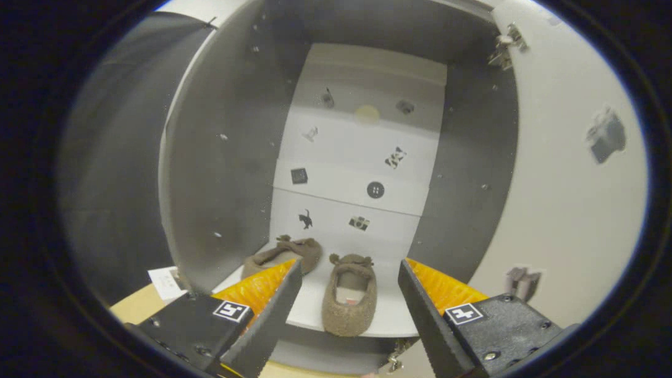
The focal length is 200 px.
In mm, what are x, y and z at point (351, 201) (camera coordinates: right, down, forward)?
(34, 32, 433)

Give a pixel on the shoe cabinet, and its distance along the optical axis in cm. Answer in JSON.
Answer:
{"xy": [220, 164], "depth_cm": 25.1}

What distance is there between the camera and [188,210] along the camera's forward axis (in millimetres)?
199

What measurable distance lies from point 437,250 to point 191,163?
38.4 cm

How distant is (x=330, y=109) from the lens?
416 mm

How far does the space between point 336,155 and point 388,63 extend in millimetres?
301

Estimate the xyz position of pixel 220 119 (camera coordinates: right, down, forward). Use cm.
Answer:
(-16.0, -10.7, 22.2)

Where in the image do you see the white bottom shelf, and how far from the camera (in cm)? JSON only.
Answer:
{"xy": [393, 318], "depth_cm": 24.6}

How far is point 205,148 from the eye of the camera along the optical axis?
0.21m

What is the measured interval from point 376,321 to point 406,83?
0.56 metres

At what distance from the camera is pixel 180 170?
0.582 feet

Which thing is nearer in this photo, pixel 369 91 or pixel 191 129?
pixel 191 129

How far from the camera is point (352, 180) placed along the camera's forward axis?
0.43m

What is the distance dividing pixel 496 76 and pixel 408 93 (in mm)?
247

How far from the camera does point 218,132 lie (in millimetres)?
227

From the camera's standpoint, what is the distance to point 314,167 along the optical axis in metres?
0.44

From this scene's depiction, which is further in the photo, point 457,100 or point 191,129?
point 457,100

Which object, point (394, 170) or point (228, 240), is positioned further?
point (394, 170)

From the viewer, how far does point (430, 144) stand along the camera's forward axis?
1.300 ft
